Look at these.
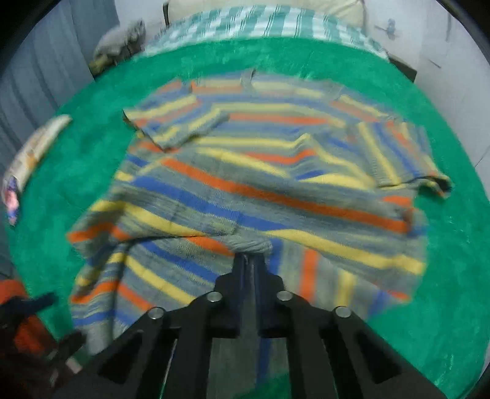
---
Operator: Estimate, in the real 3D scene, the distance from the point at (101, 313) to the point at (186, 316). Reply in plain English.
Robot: About 4.1in, straight-line.
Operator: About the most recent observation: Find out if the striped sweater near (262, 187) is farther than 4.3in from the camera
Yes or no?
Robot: yes
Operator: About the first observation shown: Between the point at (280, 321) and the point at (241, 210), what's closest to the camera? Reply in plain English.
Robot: the point at (280, 321)
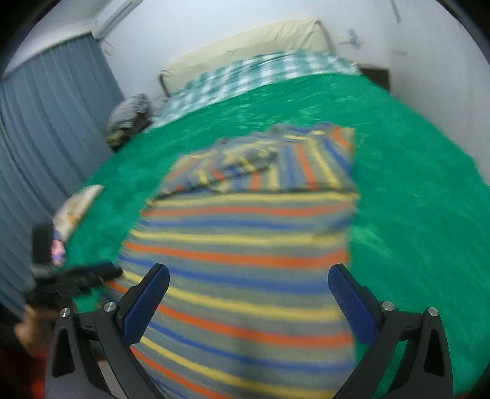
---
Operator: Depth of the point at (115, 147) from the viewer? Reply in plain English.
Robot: Approximately 70.2in.
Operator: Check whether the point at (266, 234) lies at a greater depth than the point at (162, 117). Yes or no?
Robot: no
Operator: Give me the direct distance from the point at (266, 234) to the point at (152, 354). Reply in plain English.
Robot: It's about 7.9in.
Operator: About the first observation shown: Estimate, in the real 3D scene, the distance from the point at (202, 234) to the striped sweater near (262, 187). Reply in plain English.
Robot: Somewhere around 2.2in.
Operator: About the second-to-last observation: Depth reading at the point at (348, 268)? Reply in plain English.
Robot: Roughly 4.6in from the viewpoint.
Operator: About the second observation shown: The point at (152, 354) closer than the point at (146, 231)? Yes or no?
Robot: yes
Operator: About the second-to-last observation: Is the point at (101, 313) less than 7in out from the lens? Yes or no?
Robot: yes
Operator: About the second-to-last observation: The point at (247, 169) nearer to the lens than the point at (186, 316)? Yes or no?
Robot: no
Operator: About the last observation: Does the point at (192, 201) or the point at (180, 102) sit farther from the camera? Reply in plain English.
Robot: The farther one is the point at (180, 102).
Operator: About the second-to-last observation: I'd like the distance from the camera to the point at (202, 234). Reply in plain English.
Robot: Roughly 5.2in.
